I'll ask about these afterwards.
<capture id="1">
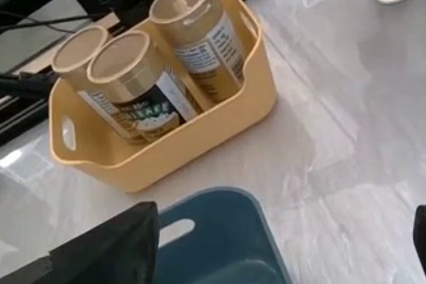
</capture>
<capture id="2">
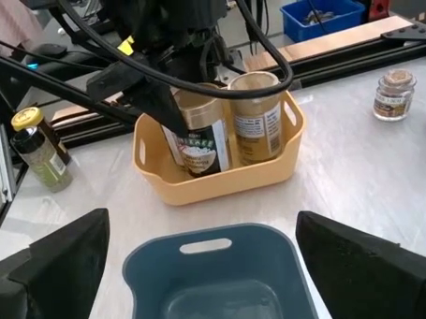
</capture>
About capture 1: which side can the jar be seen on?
left
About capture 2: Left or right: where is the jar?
right
